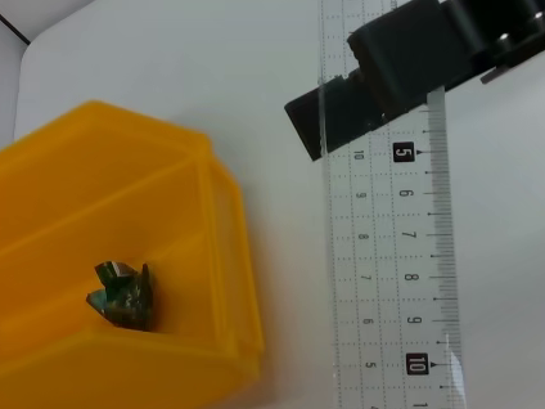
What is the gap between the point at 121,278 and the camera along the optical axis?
45.1cm

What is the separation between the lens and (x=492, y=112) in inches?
16.79

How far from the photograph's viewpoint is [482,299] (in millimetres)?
375

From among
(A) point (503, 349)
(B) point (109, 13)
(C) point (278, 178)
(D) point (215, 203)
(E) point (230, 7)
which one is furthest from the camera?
(B) point (109, 13)

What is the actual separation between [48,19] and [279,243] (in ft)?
1.297

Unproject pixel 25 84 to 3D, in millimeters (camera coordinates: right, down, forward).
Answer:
(-218, -106, 678)

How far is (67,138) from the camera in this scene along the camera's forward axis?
1.327ft

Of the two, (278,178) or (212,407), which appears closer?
(212,407)

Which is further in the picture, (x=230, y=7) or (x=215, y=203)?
(x=230, y=7)

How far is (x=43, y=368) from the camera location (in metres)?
0.331

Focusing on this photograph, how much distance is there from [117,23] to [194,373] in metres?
0.386

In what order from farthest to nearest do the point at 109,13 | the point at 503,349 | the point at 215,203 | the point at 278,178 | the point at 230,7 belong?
the point at 109,13 > the point at 230,7 > the point at 278,178 > the point at 215,203 > the point at 503,349

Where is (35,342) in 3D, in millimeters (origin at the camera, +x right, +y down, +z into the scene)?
(-153, 89, 497)

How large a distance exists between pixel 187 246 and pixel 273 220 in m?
0.057

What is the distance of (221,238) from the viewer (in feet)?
1.299

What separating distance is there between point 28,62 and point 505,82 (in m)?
0.435

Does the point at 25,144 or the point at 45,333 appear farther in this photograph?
the point at 45,333

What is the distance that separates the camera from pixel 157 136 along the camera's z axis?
0.416 meters

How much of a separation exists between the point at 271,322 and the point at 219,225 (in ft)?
0.209

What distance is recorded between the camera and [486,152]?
0.416 meters

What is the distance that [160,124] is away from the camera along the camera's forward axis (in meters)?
0.417

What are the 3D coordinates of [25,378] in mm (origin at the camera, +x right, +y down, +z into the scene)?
(-108, 76, 337)

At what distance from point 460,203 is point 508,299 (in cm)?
5.9
